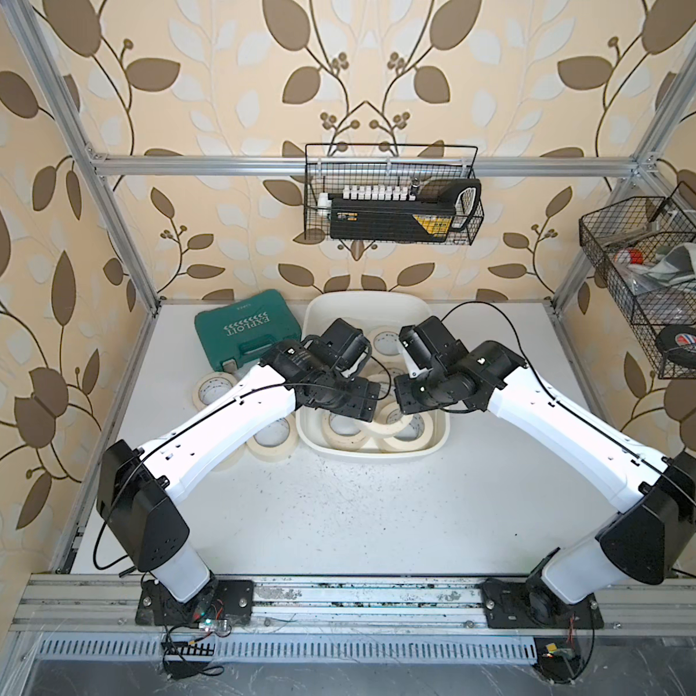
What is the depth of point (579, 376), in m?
1.101
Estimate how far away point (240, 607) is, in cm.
74.8
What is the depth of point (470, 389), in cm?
54.1
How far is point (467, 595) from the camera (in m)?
0.771
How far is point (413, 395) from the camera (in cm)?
70.3
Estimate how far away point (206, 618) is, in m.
0.728
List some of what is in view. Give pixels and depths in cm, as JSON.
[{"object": "black yellow box", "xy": [442, 209], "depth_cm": 84.9}, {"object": "green tool case", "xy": [224, 333], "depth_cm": 110.6}]
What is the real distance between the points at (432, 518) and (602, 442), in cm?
46.8
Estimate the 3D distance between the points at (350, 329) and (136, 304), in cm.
83.6
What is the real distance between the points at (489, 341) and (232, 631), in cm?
64.5
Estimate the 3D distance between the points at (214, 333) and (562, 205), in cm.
92.1
